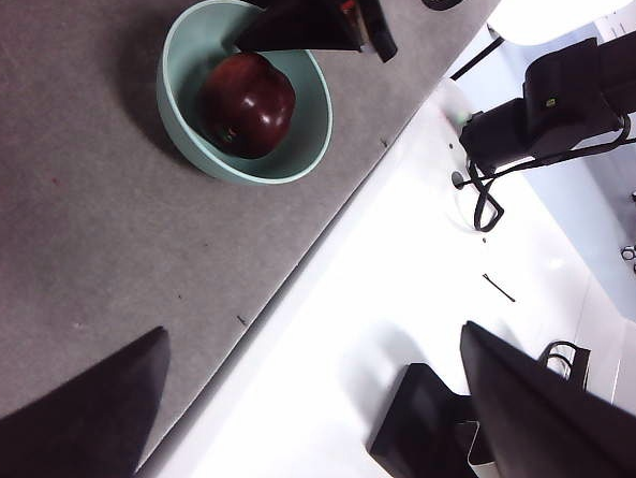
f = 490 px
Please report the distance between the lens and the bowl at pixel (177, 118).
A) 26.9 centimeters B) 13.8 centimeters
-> A
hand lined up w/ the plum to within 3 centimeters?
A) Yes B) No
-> B
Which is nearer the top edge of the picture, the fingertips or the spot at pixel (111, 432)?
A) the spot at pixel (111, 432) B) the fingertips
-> B
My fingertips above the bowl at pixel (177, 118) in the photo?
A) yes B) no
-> B
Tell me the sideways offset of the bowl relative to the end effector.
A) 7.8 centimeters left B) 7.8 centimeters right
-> A
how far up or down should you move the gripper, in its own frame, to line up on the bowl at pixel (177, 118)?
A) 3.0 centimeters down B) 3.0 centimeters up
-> B
